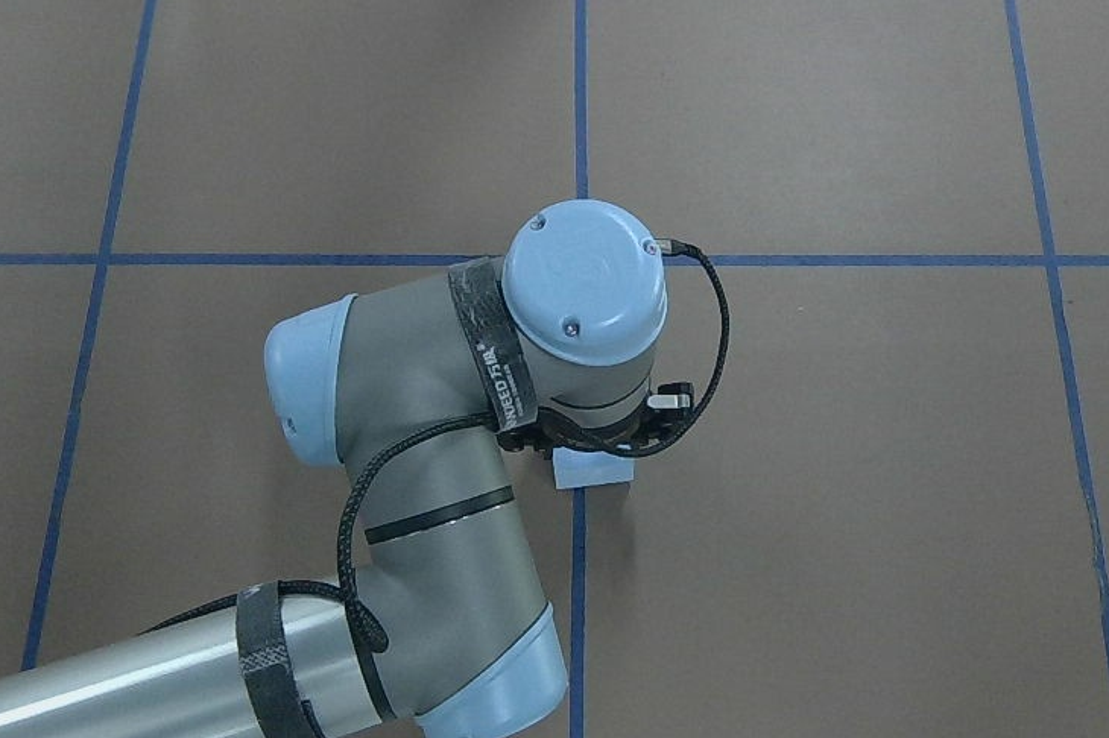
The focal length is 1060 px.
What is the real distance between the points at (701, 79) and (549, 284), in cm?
55.3
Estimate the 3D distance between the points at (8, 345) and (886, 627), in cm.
72.9
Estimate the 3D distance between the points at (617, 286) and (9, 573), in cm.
58.3
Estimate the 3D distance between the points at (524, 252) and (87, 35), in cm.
70.9
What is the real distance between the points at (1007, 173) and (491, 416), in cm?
62.0
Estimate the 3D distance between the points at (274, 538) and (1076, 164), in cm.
74.8
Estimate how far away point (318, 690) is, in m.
0.48
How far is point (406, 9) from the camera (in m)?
0.99
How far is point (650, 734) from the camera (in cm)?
76.6
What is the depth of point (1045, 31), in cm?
98.5
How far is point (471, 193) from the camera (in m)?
0.93
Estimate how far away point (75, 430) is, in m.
0.84
